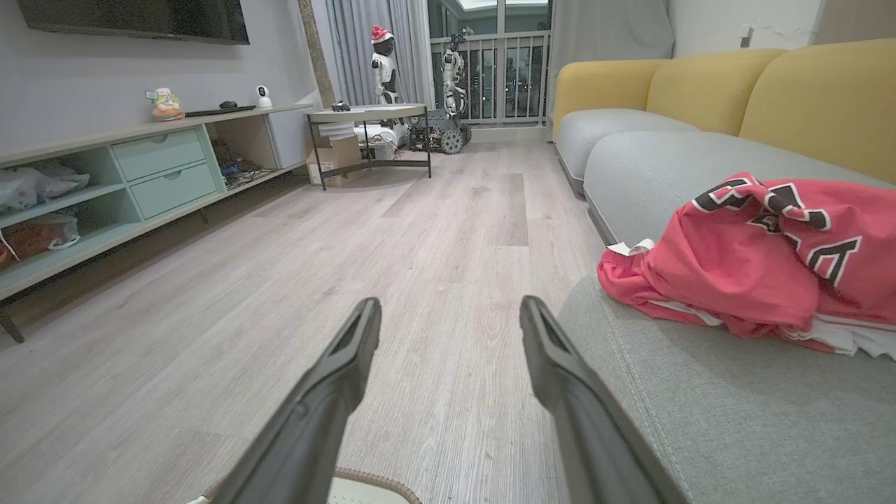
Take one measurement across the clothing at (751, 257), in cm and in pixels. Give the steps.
True size ≈ 14.6 cm
Edge pixels: (744, 336), (759, 181)
Size in the image = sqrt((759 - 744)^2 + (336 - 181)^2) = 156 px
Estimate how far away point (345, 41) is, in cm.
343.8
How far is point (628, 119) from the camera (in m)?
1.860
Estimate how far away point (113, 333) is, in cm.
102.6
